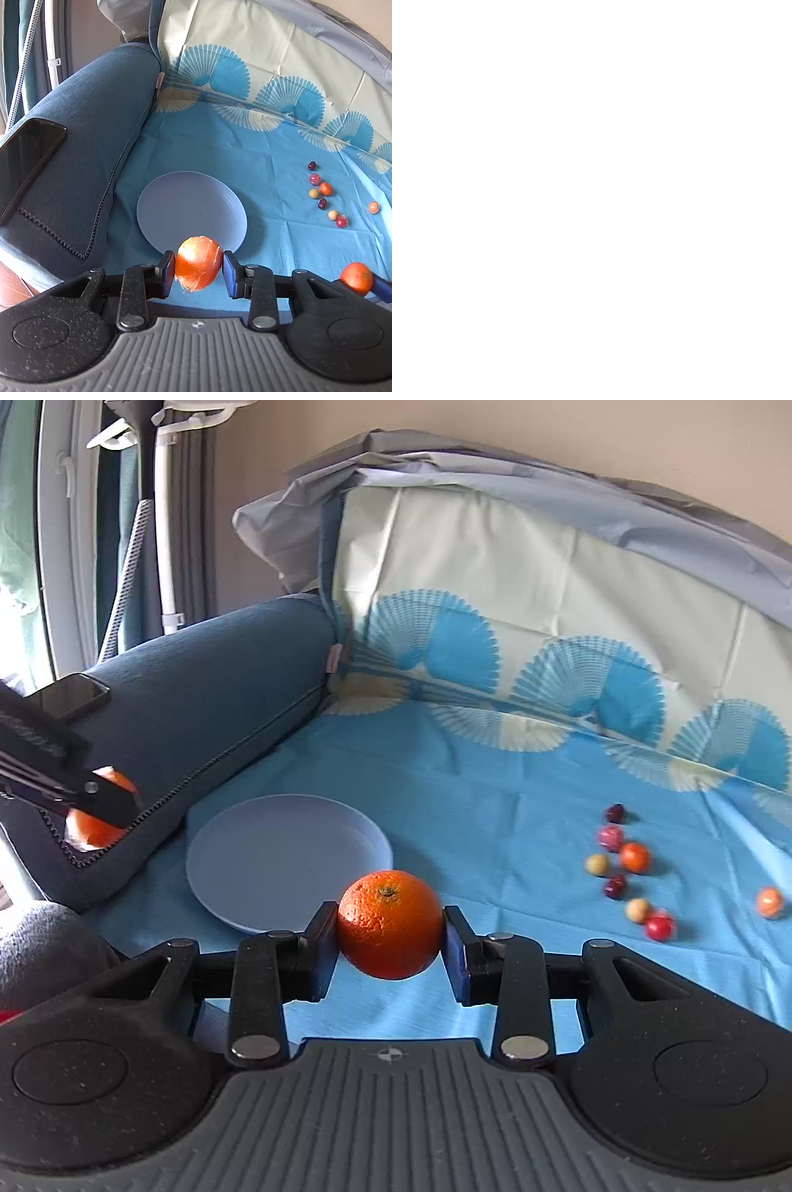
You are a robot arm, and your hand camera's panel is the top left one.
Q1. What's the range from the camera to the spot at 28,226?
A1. 19.6 cm

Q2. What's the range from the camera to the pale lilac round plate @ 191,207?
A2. 42.7 cm

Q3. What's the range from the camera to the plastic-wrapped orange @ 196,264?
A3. 13.4 cm

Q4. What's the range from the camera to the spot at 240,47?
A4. 58.1 cm

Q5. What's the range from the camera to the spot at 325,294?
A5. 7.5 cm

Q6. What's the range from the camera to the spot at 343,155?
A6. 69.9 cm

